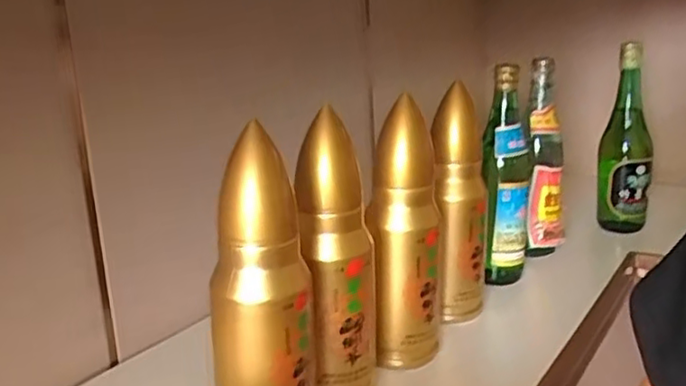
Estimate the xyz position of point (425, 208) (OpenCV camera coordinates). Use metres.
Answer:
(0.072, 0.014, 0.575)

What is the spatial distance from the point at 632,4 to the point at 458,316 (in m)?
0.803

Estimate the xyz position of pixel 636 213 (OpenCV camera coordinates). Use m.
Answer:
(0.418, 0.029, 0.933)

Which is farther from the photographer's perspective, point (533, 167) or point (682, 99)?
point (682, 99)

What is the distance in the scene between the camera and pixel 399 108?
56.2 centimetres

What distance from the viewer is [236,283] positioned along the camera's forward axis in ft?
1.437

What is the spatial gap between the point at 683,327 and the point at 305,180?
12.28 inches

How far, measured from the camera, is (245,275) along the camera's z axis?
1.429ft

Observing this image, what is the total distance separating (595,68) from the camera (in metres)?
1.178

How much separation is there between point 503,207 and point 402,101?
0.794 feet

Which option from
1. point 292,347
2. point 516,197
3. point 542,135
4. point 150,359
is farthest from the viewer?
point 542,135

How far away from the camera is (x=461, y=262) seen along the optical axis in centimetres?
67.0

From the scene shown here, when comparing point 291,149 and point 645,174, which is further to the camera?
point 291,149

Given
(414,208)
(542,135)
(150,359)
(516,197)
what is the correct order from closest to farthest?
1. (414,208)
2. (150,359)
3. (516,197)
4. (542,135)

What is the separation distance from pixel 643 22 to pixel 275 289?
102.8 cm

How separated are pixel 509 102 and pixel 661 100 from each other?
0.601 meters

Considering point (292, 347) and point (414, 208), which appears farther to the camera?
point (414, 208)

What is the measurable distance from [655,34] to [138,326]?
1.029 meters

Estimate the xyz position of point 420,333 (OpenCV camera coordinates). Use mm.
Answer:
(71, 129, 603)

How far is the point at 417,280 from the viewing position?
1.904 feet

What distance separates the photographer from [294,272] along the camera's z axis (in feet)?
1.479

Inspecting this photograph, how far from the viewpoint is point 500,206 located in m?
0.742

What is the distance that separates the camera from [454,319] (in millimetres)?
693
